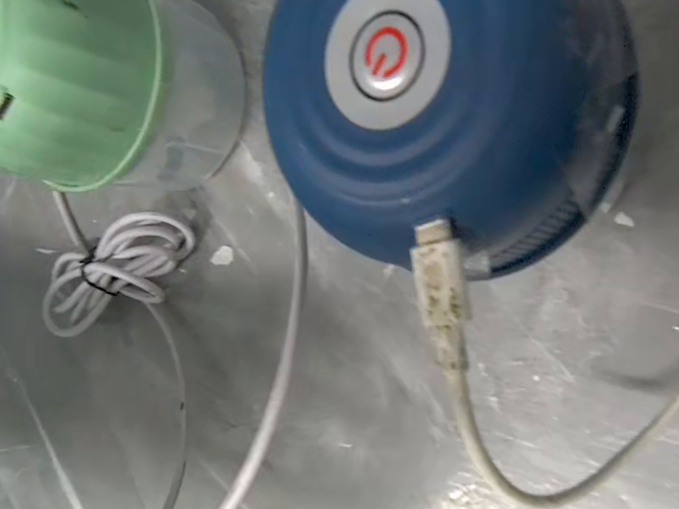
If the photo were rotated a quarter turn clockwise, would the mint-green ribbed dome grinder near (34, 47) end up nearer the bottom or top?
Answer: Top.
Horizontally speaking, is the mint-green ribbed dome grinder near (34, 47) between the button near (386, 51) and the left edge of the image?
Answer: Yes.
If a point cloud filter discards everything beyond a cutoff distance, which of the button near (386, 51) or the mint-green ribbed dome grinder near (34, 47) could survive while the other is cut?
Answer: The button.
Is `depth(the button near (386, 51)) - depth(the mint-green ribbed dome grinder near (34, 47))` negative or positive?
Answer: Negative.
